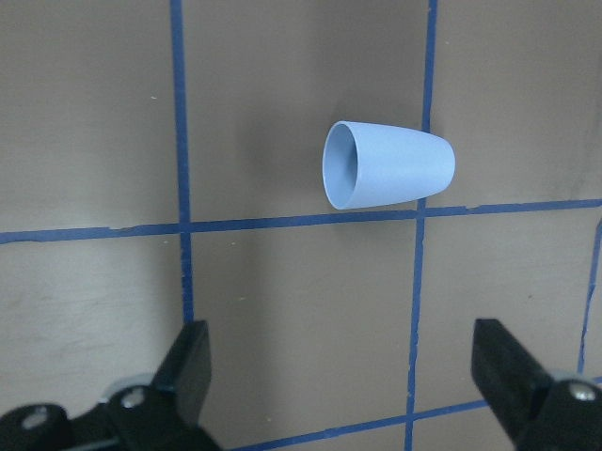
| the cup approach depth from fingertips (mm) | 221 |
| left-right and up-down from the gripper axis to the cup (mm) | 41 to the right, 44 up |
